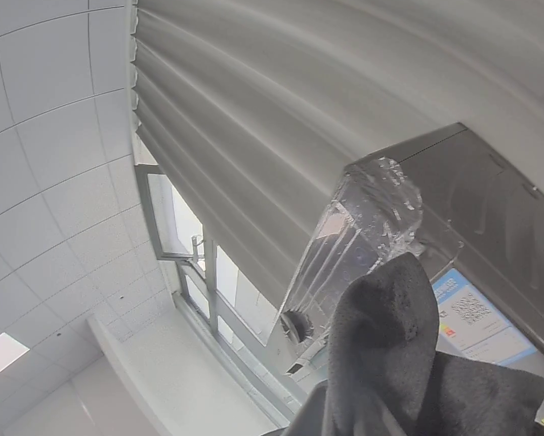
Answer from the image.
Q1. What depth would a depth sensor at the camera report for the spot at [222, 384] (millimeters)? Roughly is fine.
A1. It's roughly 3319 millimeters from the lens.

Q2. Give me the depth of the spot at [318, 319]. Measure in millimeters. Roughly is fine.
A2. It's 343 millimeters away.

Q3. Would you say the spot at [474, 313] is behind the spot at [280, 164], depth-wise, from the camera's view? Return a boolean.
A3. false

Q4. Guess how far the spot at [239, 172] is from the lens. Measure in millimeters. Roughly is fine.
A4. Looks like 1173 millimeters.

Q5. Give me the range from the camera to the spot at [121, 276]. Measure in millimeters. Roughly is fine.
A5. 2955 millimeters, roughly.

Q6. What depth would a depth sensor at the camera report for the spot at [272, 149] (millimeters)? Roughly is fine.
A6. It's 957 millimeters away.

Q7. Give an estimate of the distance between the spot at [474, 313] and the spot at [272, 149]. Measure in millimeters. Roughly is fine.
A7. About 873 millimeters apart.

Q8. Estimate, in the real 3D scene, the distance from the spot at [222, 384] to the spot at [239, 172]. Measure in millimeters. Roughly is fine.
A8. Estimated: 3333 millimeters.

